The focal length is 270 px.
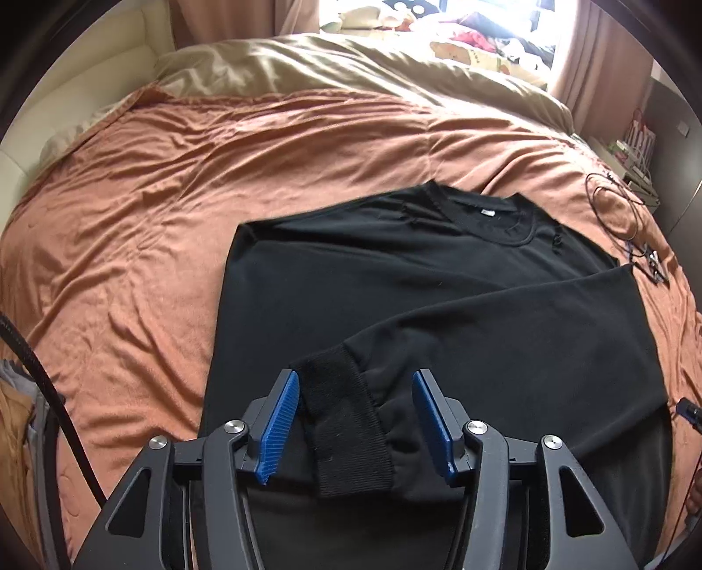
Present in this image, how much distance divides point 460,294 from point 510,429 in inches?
5.41

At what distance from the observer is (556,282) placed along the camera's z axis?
0.888 feet

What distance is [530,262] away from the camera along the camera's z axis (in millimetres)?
284

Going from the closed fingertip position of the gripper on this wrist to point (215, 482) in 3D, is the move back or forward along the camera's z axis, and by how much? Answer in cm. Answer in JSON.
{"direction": "back", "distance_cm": 8.1}

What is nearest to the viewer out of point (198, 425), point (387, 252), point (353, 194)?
point (198, 425)

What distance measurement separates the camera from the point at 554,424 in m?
0.178

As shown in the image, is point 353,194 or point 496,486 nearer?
point 496,486

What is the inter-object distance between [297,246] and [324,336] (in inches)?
4.35

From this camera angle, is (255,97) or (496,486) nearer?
(496,486)

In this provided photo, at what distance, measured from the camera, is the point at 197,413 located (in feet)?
0.618

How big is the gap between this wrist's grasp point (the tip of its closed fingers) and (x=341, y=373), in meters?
0.069

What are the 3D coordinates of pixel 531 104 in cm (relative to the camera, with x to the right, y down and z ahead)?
(59.1, -66.2, 56.1)

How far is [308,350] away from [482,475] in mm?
181

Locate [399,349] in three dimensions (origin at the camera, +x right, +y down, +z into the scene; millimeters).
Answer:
(39, 38, 221)

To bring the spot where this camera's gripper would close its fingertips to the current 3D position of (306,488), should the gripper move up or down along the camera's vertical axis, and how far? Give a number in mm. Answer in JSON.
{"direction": "down", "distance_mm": 97}

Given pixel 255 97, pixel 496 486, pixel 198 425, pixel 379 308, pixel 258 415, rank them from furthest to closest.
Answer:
pixel 255 97
pixel 379 308
pixel 198 425
pixel 258 415
pixel 496 486

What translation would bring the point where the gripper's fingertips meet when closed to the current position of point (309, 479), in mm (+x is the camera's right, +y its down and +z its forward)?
(-31, 90, 32)

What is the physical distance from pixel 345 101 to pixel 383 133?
7.08 inches

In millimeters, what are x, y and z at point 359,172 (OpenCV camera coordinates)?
(11, -193, 364)

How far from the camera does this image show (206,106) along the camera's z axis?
1.543ft

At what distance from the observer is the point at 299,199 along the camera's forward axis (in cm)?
34.1

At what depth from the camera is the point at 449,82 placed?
1.926 feet

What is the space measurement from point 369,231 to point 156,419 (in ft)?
0.955

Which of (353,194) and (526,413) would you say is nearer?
(526,413)

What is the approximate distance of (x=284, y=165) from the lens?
1.207 feet

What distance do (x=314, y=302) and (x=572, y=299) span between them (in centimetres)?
30.9

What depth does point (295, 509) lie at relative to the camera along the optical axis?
5.90 inches
